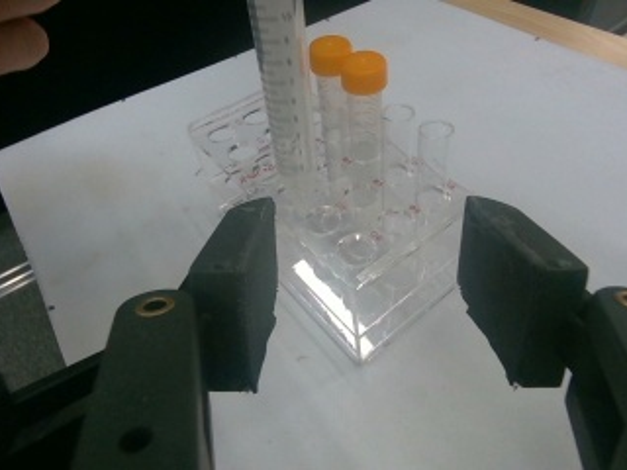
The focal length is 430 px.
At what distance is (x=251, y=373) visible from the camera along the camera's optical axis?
7.9cm

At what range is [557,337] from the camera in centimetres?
7.5

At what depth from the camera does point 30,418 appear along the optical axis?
63 mm

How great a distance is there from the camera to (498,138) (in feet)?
1.085

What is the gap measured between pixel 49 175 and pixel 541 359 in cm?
39.1

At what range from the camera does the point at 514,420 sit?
19.6cm

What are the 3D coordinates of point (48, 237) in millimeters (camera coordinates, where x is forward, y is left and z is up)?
(313, 188, -2)

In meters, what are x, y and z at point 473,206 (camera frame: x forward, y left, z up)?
(0.095, -0.036, 0.006)

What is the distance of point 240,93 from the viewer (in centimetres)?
41.4

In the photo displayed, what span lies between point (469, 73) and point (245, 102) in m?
0.238

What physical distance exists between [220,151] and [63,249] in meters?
0.145

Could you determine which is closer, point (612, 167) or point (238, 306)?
point (238, 306)

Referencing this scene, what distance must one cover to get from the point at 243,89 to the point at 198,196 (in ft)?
0.483

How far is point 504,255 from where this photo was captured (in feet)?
0.267

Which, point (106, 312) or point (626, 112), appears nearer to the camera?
point (106, 312)

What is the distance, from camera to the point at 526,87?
371mm

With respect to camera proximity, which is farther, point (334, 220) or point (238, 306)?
point (334, 220)
